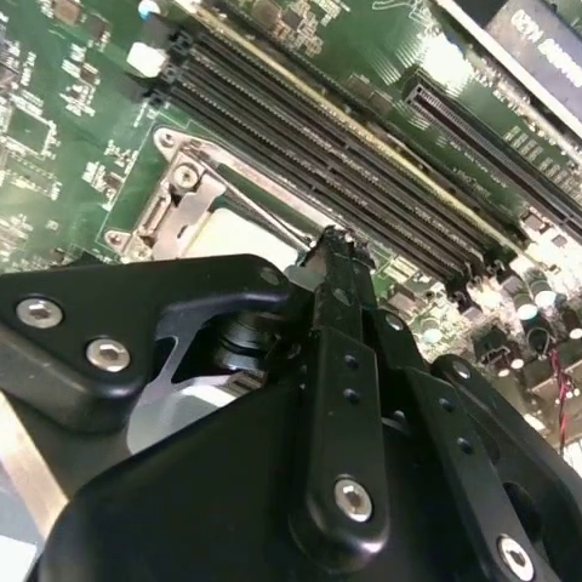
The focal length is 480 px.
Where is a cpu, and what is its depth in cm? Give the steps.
Position in the image: (237, 237)
Opposite edges: (198, 231), (287, 244)
Apparent span = √((287 - 198)² + (244 - 231)²) = 90 px
Physical span ≈ 3.6 cm
Depth = focal length · physical span / apparent span = 480 · 3.6 / 90 = 19.2 cm
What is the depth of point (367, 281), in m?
0.14
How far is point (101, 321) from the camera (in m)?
0.07
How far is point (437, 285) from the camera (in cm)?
20.8
